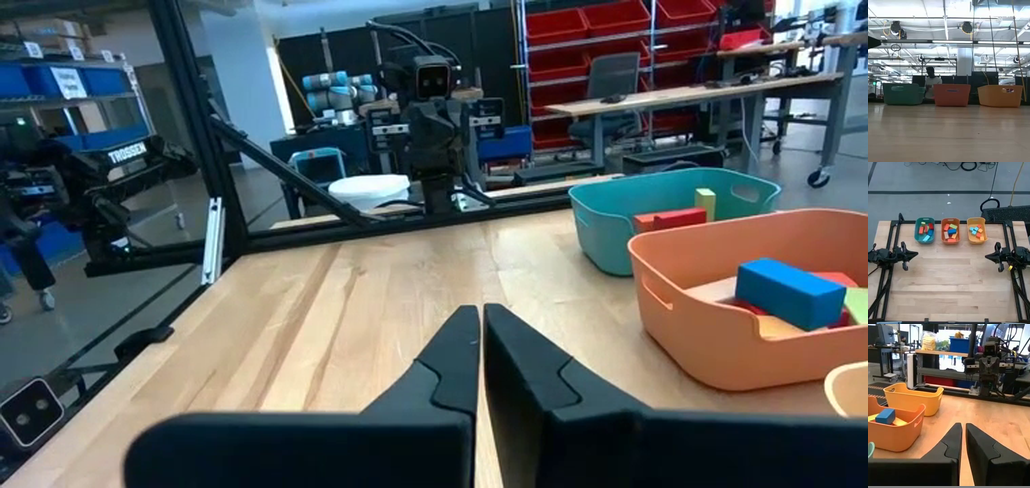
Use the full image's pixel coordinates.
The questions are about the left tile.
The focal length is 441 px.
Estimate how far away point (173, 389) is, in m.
0.414
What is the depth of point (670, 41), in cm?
396.0
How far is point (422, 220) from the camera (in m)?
0.757
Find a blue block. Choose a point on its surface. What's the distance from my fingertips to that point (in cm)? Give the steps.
Where the fingertips would meet: at (479, 322), depth ≈ 10.9 cm
Blue block: at (789, 290), depth ≈ 32.0 cm
Forward = object depth − fingertip depth = 32.0 − 10.9 = 21.1 cm
Right of the fingertips ≈ 24.9 cm
Down from the fingertips ≈ 1.4 cm
Straight-line distance = √(forward² + right² + down²) = √(21.1² + 24.9² + 1.4²) = 32.7 cm
